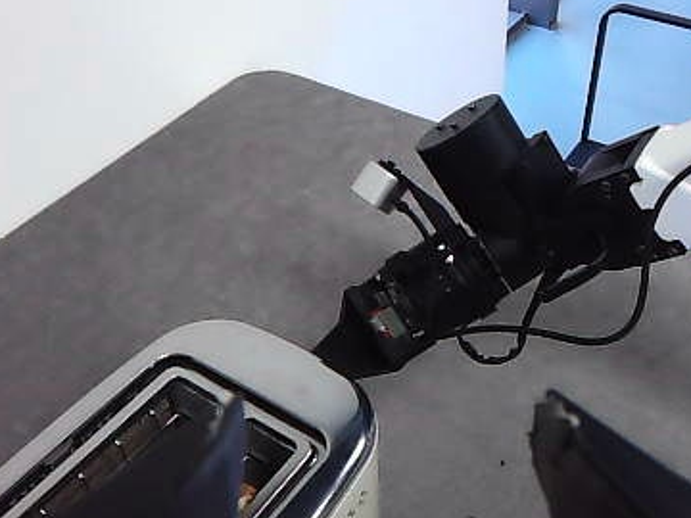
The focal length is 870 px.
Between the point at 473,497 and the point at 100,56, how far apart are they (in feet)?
1.892

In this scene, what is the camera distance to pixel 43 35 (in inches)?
32.79

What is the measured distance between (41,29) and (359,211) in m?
0.346

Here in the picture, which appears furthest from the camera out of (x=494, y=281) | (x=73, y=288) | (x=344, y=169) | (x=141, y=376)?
(x=344, y=169)

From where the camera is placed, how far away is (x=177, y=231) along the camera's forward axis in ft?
2.880

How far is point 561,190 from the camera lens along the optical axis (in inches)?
22.25

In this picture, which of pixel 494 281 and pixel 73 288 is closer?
pixel 494 281

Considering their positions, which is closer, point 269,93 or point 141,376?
point 141,376

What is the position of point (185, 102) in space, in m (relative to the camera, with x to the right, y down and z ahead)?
(-0.189, -0.185, 1.041)

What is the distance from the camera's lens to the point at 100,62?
904 millimetres

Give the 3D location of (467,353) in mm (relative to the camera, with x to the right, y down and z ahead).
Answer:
(104, 81, 741)

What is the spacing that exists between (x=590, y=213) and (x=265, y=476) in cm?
26.2

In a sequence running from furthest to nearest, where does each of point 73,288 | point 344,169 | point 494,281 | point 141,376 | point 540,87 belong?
1. point 540,87
2. point 344,169
3. point 73,288
4. point 494,281
5. point 141,376

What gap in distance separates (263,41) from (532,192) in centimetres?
65.1

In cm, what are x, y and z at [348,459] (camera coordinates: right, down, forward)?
(0.2, 10.5, 45.7)

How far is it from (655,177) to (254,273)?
426 mm

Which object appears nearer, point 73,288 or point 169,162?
point 73,288

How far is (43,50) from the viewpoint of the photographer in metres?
0.840

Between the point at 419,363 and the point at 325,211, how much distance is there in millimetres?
223

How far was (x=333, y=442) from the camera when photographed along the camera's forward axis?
464 mm

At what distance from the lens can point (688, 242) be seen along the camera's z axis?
51.9cm

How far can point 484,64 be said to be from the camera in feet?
5.806

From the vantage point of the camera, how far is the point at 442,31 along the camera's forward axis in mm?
1541
